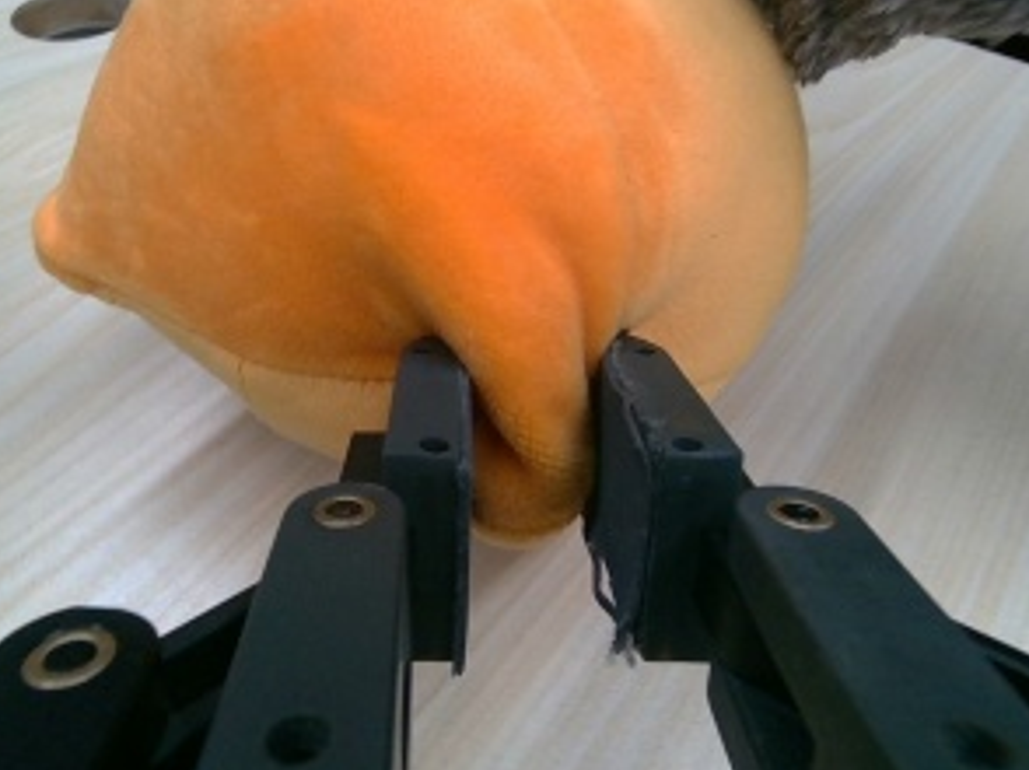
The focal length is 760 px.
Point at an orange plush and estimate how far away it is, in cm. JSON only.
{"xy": [449, 138], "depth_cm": 8.3}
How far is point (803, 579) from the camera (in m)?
0.060
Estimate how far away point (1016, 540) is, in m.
0.170
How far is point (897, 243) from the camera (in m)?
0.239
